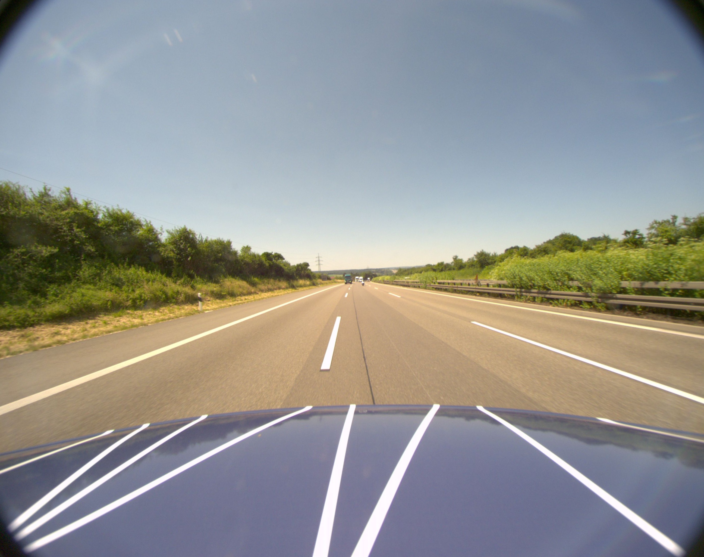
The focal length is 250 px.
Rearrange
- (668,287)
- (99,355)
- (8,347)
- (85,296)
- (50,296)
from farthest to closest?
(85,296) > (50,296) > (8,347) > (668,287) > (99,355)

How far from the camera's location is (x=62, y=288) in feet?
38.7

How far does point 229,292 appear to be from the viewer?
23.5 metres

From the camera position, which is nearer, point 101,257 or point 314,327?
point 314,327

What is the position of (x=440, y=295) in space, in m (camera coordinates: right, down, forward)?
(7.33, 1.21, 20.73)

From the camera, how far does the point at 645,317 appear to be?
8013 millimetres

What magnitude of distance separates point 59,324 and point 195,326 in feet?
17.1

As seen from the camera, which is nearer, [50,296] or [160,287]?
[50,296]

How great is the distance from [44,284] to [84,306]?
2.89 meters

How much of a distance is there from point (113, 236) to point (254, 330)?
15737 mm

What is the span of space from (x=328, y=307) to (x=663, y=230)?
3744 centimetres

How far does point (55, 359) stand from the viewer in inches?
232

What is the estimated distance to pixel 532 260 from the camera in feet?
45.6

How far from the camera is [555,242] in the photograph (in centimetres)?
4175

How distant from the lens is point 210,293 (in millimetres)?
20569

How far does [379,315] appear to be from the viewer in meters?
10.8

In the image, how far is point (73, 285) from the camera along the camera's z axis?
473 inches

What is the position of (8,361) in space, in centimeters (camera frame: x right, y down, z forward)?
(-823, 189, 589)

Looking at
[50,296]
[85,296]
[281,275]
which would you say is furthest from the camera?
[281,275]

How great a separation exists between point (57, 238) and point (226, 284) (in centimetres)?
1195

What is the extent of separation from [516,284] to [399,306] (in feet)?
20.2

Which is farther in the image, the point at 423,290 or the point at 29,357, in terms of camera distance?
the point at 423,290

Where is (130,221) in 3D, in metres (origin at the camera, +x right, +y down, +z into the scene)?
(-15.83, -4.20, 17.53)
